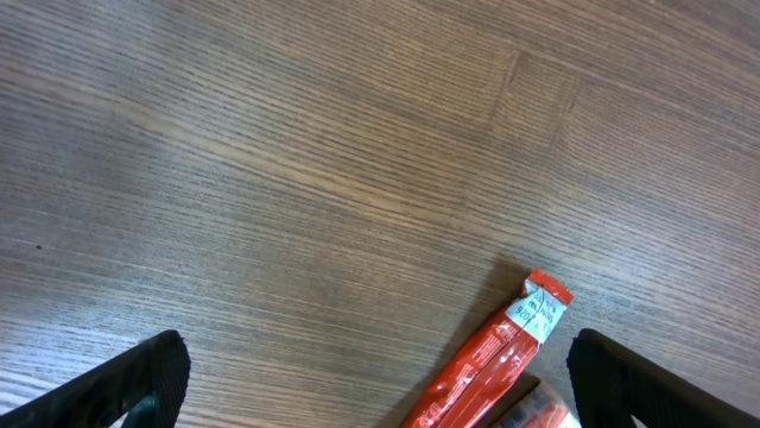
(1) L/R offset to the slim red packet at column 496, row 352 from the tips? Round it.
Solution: right by 6 cm
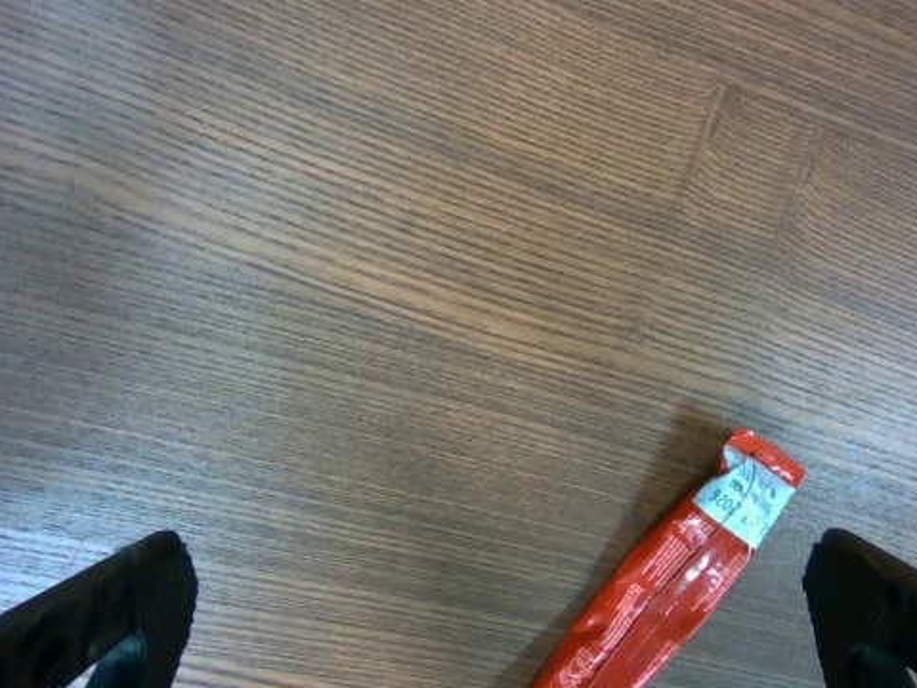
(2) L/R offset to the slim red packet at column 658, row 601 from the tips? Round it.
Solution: right by 5 cm
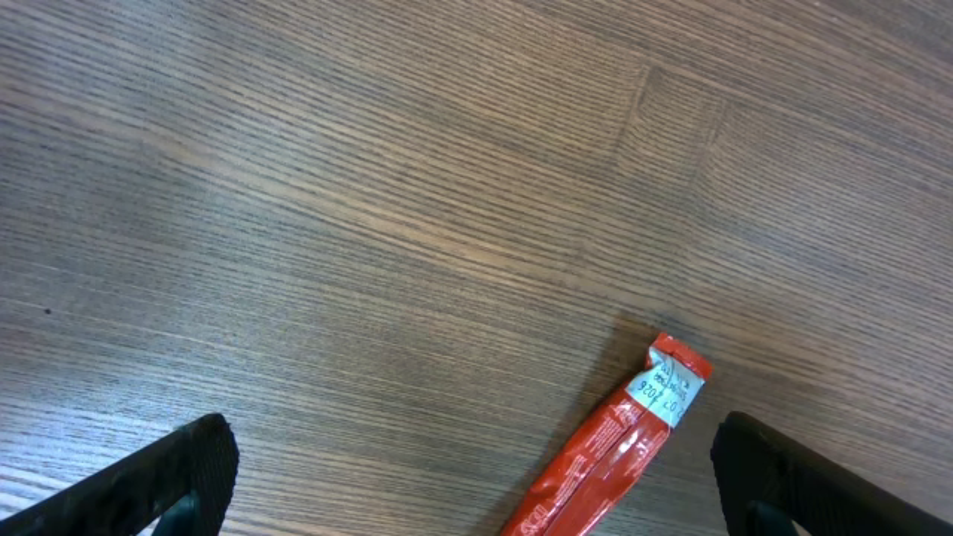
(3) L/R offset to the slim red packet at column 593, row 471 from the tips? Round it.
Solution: right by 5 cm
